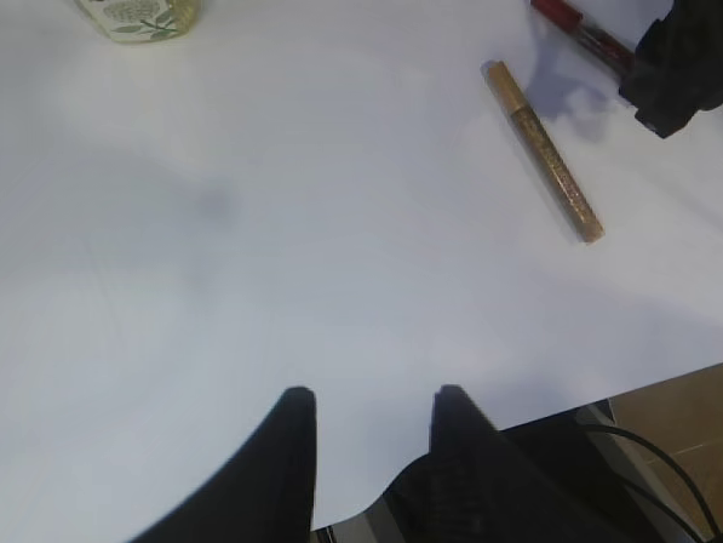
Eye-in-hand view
the red pen located at (618, 57) camera distance: 384 millimetres
the red pen located at (618, 57) vertical misalignment, end effector frame: 63 millimetres up
fingertips to the gold pen located at (512, 99): 304 millimetres
in-hand camera vertical offset from the gripper axis to the yellow bottle located at (127, 21): 83 millimetres up
left or right from the fingertips to the yellow bottle located at (127, 21): left
TCP approach offset of the yellow bottle located at (127, 21): 252 millimetres
